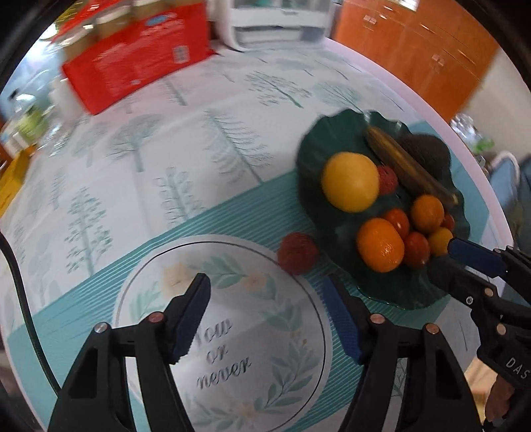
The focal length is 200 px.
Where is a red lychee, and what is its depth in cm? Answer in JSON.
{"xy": [296, 253], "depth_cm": 15.0}
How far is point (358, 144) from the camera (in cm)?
21.6
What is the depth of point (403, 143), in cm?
19.5
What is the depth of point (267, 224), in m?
0.185
